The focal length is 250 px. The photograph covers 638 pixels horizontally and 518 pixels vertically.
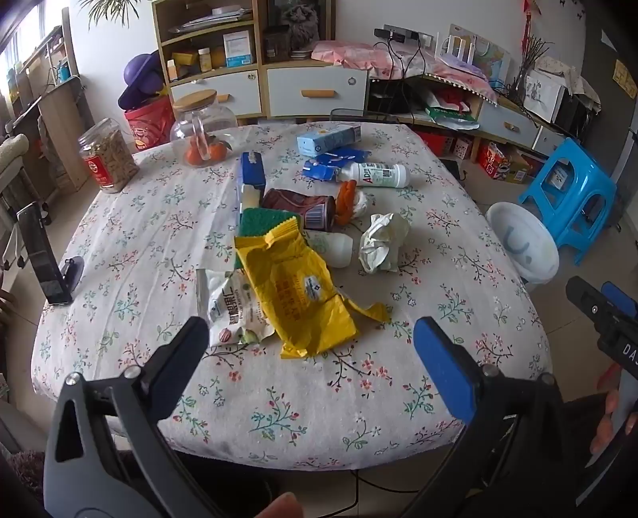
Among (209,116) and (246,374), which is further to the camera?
(209,116)

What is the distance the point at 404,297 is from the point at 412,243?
8.2 centimetres

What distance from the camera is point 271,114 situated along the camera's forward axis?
2.761 ft

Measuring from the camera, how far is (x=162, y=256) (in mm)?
280

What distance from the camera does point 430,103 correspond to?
2.787 feet

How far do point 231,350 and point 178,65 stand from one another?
1.009 m

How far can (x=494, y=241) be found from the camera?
0.295m

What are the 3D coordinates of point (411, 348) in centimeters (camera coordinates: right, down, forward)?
(9.9, 9.6, 21.1)

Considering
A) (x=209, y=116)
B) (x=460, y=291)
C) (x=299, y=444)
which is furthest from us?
(x=209, y=116)

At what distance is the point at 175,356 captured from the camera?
76 millimetres

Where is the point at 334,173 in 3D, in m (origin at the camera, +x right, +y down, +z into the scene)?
(0.035, -0.111, 0.339)

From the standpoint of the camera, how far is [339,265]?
25.8 centimetres

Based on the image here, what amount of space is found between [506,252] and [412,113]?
837 millimetres

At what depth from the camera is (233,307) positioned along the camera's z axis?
0.725ft

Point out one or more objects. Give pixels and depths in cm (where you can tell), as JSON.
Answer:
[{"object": "can", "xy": [302, 207]}, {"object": "bottle", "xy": [379, 174], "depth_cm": 34.2}]

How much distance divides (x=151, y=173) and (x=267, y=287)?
0.410 metres

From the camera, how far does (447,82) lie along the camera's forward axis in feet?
2.295

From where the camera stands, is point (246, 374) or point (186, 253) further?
point (186, 253)
